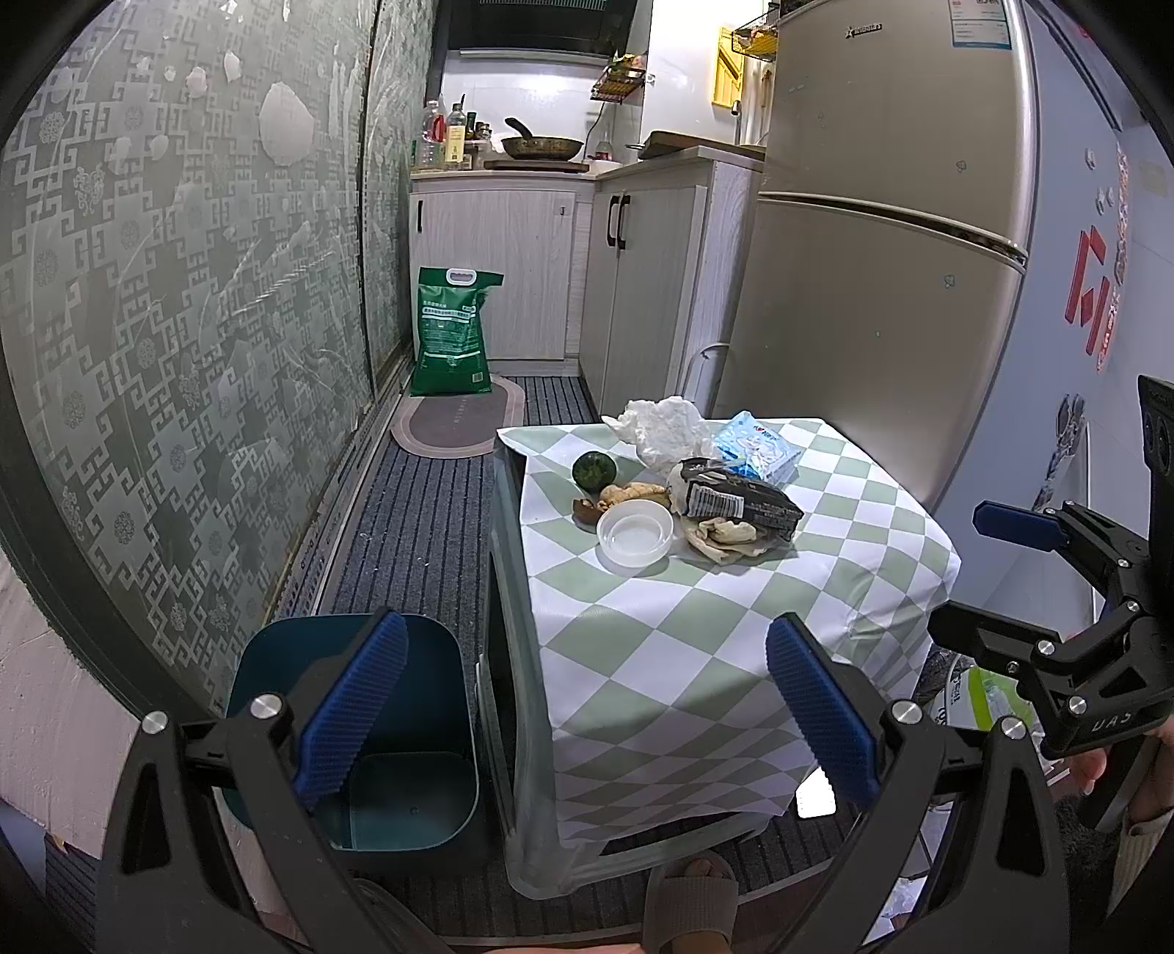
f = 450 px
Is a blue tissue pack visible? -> yes
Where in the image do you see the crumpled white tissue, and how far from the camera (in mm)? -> (664, 430), 300 mm
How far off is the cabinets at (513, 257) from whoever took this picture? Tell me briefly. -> Roughly 1306 mm.
